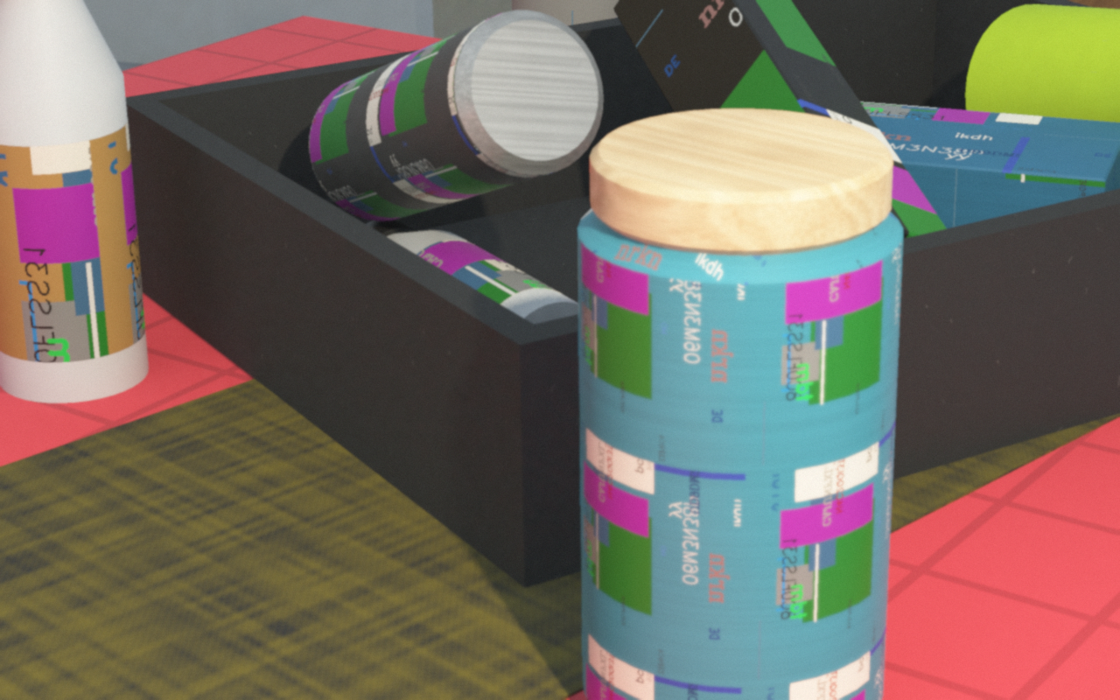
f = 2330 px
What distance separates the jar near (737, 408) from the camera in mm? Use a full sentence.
The camera's distance to the jar near (737, 408) comes out to 534mm.
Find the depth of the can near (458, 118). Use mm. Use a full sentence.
Relative to the camera, the can near (458, 118) sits at a depth of 730mm.
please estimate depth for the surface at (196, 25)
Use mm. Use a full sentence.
The estimated depth of the surface at (196, 25) from the camera is 4525mm.
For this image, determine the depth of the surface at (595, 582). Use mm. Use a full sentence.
The surface at (595, 582) has a depth from the camera of 576mm.
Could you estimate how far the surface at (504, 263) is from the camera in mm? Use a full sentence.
In camera coordinates, the surface at (504, 263) has a depth of 794mm.
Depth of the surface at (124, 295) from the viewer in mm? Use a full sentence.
Looking through the camera, the surface at (124, 295) is about 800mm away.
